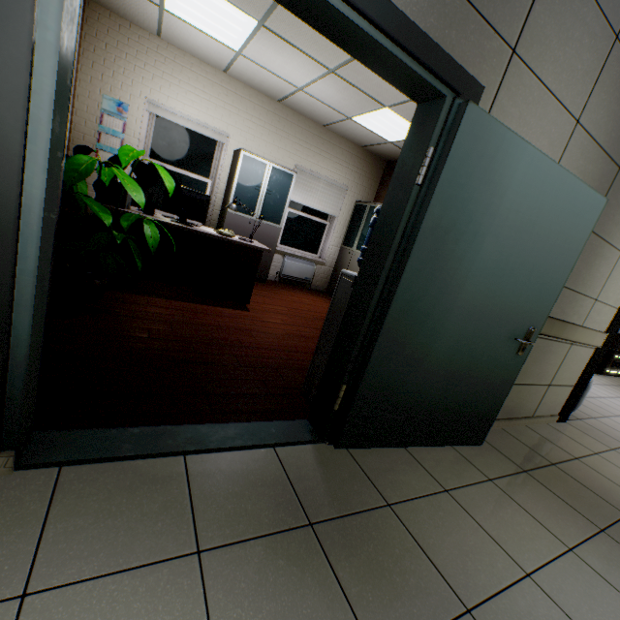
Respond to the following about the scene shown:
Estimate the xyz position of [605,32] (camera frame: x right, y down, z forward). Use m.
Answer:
(1.77, -1.66, 1.86)

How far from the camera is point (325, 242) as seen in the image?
728cm

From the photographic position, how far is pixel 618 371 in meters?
8.95

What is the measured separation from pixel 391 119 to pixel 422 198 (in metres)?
4.16

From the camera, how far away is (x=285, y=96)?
5387 mm

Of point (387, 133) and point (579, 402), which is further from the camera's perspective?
point (387, 133)

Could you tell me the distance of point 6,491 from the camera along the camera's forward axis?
3.83 feet

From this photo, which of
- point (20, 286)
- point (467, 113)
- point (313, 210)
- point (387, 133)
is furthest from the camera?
point (313, 210)

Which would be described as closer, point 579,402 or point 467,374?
point 467,374

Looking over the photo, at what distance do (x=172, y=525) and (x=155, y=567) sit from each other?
0.16 m

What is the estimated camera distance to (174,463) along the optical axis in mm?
1516

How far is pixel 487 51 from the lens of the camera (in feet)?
5.06

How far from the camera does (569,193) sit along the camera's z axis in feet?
6.38

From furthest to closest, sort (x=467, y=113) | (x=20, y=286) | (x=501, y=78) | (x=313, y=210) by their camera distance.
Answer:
1. (x=313, y=210)
2. (x=501, y=78)
3. (x=467, y=113)
4. (x=20, y=286)

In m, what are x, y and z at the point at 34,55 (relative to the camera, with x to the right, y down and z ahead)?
(-0.79, -0.73, 0.89)

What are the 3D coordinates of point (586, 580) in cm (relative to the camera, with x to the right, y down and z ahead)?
(143, 140, 160)

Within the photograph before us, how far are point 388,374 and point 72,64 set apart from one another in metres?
1.97

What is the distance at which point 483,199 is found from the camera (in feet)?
5.61

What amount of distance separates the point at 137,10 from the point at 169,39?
1.84ft

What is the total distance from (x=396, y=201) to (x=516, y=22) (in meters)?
1.02

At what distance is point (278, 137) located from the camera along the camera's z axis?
5945mm

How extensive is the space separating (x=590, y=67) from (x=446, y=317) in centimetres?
177

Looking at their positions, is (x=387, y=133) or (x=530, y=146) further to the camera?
(x=387, y=133)
